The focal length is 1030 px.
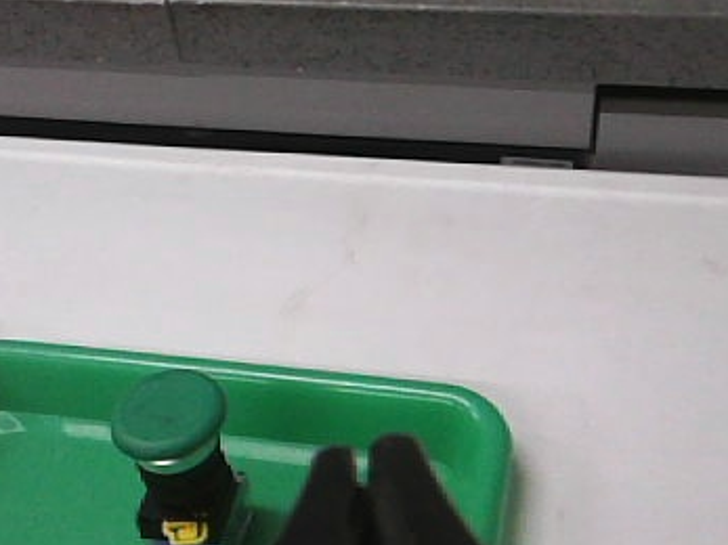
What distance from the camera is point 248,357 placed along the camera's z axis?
46.9 centimetres

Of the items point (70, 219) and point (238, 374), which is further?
point (70, 219)

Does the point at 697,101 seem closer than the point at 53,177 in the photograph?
Yes

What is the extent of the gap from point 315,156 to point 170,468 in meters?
0.294

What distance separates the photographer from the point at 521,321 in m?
0.472

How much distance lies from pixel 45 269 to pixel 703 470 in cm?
32.9

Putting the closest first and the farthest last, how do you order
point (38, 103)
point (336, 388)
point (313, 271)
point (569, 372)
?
1. point (336, 388)
2. point (569, 372)
3. point (313, 271)
4. point (38, 103)

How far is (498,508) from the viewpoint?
1.210 ft

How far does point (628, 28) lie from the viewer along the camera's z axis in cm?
48.8

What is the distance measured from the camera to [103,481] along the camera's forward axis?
16.63 inches

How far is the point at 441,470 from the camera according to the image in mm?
412

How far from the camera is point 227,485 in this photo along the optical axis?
372 millimetres

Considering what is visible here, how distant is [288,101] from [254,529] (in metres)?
0.266

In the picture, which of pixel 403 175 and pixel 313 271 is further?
pixel 403 175

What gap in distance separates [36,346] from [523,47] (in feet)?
0.884

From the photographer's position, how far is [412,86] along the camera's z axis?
558 mm

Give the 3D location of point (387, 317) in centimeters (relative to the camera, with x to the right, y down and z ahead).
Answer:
(1.1, 2.1, 48.2)

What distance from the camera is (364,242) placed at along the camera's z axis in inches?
20.69

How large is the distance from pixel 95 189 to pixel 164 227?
0.190ft

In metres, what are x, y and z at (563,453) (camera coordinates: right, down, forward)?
(0.079, 0.072, 0.415)

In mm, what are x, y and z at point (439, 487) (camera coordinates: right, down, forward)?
(7, 21, 101)

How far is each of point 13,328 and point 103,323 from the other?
0.146 ft

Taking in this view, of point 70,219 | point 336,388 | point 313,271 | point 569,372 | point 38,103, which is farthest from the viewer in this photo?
point 38,103
